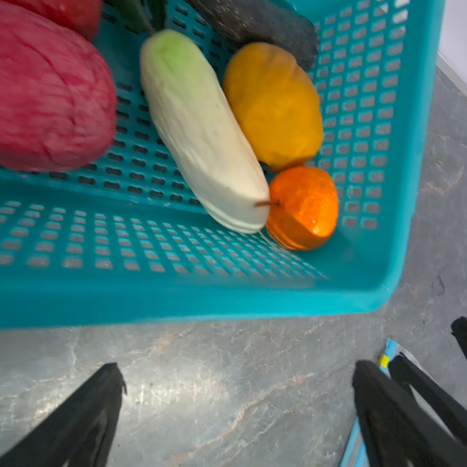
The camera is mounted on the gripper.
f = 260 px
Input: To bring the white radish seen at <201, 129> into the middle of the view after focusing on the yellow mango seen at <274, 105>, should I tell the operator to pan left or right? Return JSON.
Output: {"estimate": "left"}
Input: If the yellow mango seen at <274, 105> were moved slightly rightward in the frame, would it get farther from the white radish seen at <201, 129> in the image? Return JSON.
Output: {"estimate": "yes"}
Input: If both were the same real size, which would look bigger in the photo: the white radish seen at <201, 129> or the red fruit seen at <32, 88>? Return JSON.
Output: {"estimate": "the red fruit"}
